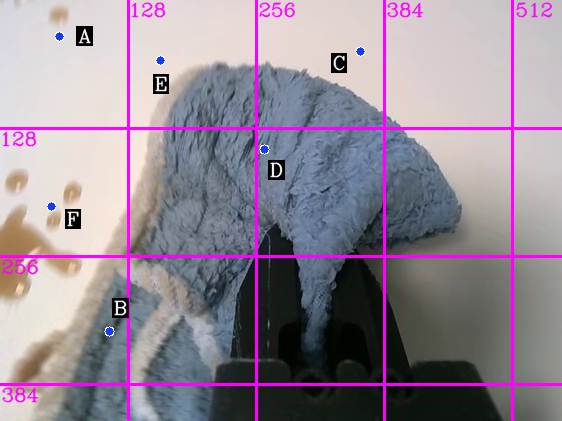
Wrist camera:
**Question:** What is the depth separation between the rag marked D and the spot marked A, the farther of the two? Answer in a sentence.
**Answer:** I'd say 2.2 in.

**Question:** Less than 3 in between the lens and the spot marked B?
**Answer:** No

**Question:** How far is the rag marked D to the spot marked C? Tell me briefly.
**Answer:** approx 3.2 in

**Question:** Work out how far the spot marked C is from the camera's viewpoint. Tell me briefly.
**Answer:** Estimated at 6.3 in.

